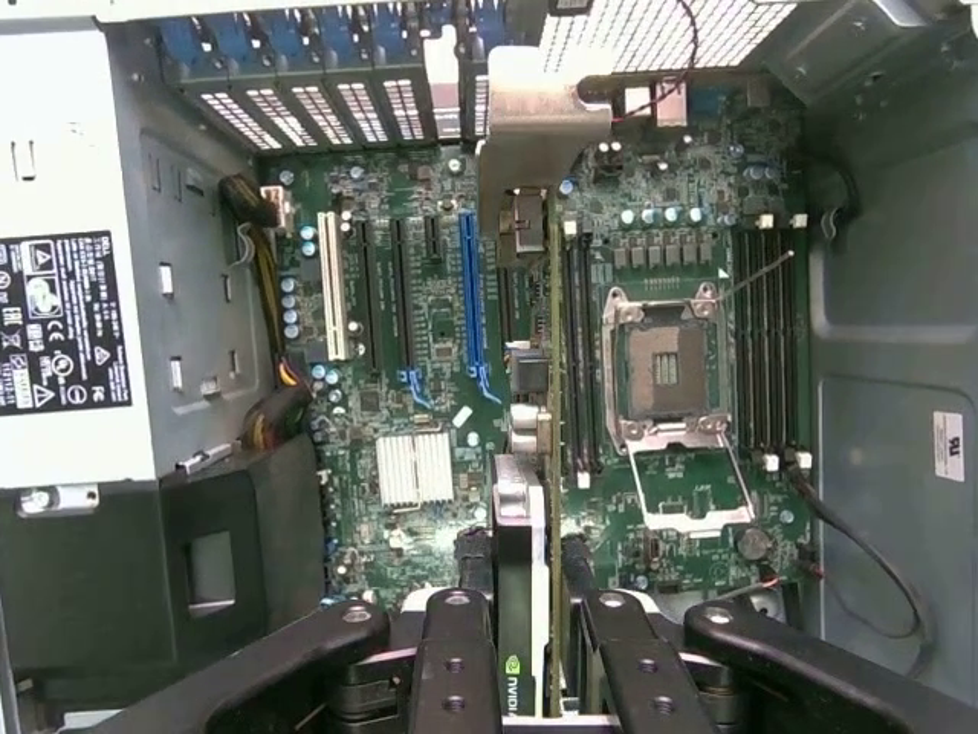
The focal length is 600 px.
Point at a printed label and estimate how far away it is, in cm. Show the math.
Pixel: (63, 343)
Opposite edges: (52, 236), (66, 410)
Size in the image = √((66 − 52)² + (410 − 236)²) = 175 px
Actual size ≈ 6.3 cm
Distance from the camera = focal length × actual size ÷ size in the image = 600 × 6.3 ÷ 175 = 21.6 cm
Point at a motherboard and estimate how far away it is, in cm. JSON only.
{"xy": [416, 337], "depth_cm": 36.3}
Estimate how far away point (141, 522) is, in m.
0.222
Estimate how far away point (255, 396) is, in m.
0.329
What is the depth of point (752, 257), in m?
0.360
